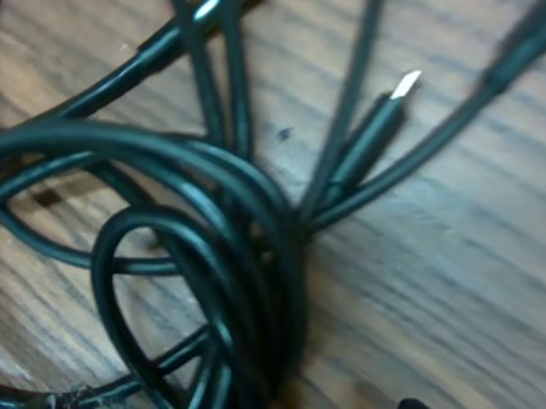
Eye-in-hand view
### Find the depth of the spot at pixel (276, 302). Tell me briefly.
The spot at pixel (276, 302) appears at a camera distance of 119 mm.

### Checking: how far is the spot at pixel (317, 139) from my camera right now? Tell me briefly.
The spot at pixel (317, 139) has a depth from the camera of 129 mm.

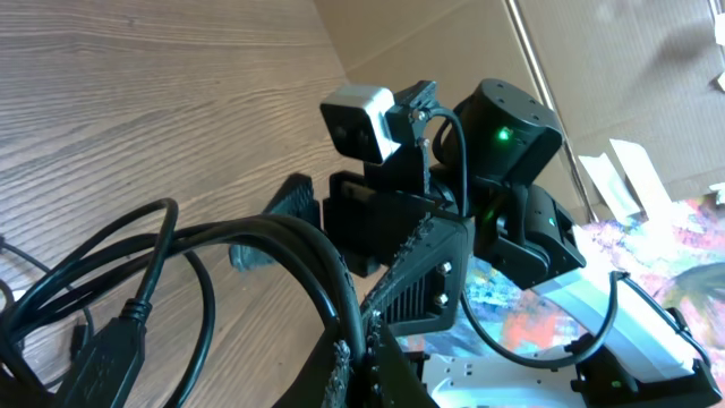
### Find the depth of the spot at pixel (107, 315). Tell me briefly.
The spot at pixel (107, 315) appears at a camera distance of 356 mm.

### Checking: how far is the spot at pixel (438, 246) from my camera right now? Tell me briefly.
The spot at pixel (438, 246) has a depth from the camera of 187 mm.

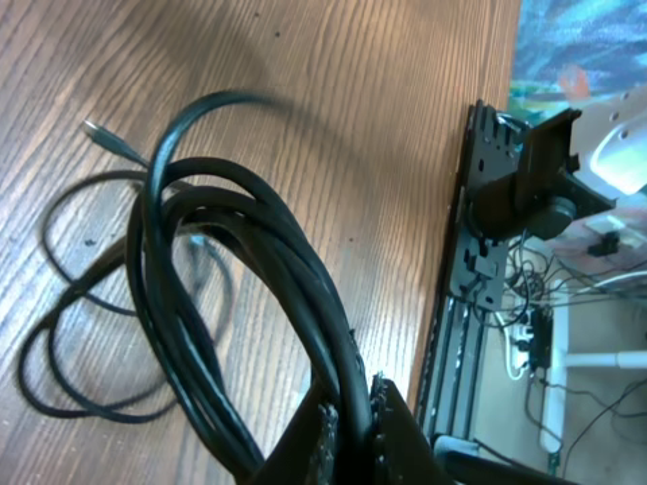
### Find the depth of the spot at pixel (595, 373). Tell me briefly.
The spot at pixel (595, 373) appears at a camera distance of 1751 mm.

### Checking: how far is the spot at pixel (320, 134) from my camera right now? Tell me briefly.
The spot at pixel (320, 134) has a depth from the camera of 433 mm.

